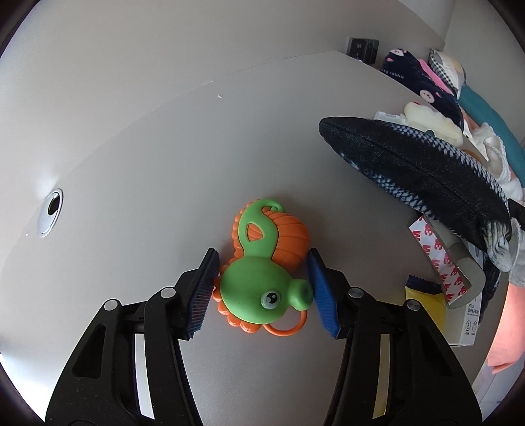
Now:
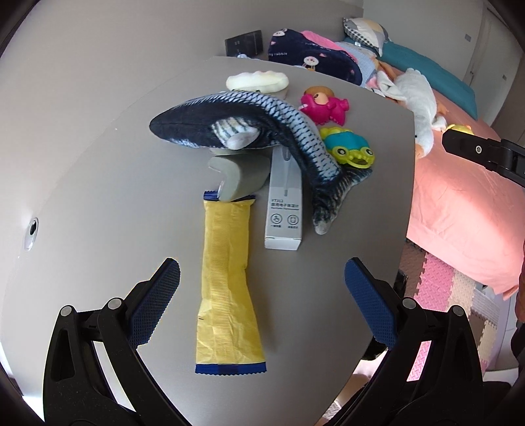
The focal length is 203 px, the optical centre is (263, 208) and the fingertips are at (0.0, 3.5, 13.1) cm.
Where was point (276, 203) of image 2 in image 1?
[470, 310]
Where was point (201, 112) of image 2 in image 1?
[476, 191]
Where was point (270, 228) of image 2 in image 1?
[463, 335]
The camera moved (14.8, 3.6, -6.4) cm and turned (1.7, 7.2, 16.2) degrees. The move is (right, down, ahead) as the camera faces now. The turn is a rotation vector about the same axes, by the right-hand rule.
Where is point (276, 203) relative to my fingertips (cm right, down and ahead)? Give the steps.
Match in image 1: (470, 310)
Lens distortion: too large to triangulate
Depth by eye ≈ 15.4 cm
Right of the camera = (x - centre x) · depth / focal length = (276 - 263) · 15.4 / 203 = 1.0 cm
Down from the camera = (y - centre y) · depth / focal length = (203 - 208) · 15.4 / 203 = -0.4 cm
From the fingertips = (right, down, depth) - fingertips = (1.0, -0.4, 15.4) - (0.0, 3.5, 13.1) = (1.0, -3.9, 2.3) cm
Between the fingers? no
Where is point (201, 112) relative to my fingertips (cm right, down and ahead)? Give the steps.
Match in image 1: (476, 191)
Lens distortion: too large to triangulate
Depth by eye ≈ 14.3 cm
Right of the camera ≈ -4.9 cm
Down from the camera ≈ -7.6 cm
From the fingertips = (right, down, depth) - fingertips = (-4.9, -7.6, 14.3) - (0.0, 3.5, 13.1) = (-4.9, -11.1, 1.2) cm
Between the fingers? no
